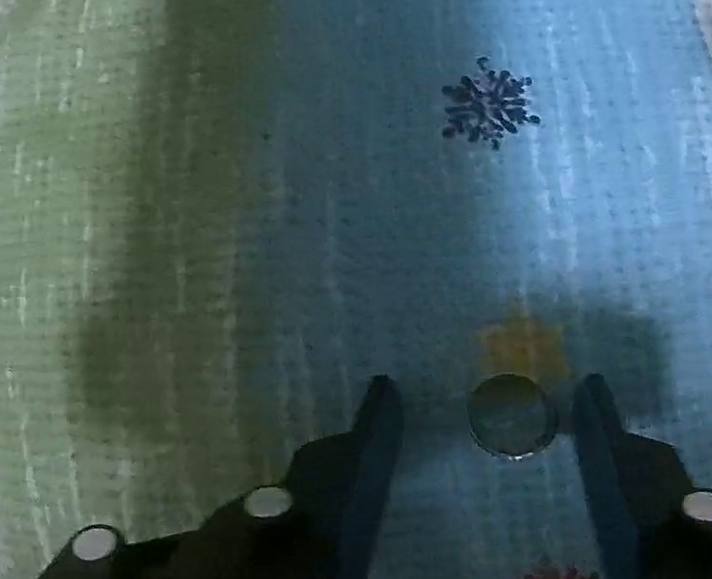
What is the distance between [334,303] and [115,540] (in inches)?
2.71

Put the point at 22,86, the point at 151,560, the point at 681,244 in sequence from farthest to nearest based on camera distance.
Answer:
the point at 22,86 > the point at 681,244 > the point at 151,560

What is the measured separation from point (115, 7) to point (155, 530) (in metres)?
0.134

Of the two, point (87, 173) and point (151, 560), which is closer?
point (151, 560)

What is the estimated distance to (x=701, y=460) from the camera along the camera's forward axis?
114mm

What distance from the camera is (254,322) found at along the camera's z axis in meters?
0.129

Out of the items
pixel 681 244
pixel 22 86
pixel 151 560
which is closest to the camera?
pixel 151 560

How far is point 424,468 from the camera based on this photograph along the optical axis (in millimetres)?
122

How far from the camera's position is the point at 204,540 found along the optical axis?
78 mm

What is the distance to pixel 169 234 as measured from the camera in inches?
5.26

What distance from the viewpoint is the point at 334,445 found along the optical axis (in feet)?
0.325

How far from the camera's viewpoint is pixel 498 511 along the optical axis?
119 mm

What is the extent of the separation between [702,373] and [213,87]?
13.4 centimetres

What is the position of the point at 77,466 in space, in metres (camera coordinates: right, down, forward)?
(-0.069, 0.042, 0.128)

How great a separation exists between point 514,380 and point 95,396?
0.317ft

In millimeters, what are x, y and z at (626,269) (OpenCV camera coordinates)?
(59, -4, 121)

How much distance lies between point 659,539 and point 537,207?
0.078 metres

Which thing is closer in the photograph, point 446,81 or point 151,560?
point 151,560

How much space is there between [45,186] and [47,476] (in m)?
0.071

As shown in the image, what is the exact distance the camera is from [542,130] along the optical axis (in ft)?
0.414

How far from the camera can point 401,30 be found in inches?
5.26

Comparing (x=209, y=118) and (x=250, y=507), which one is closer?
(x=250, y=507)

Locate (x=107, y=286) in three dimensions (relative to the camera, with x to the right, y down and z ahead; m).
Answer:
(-0.060, 0.000, 0.133)
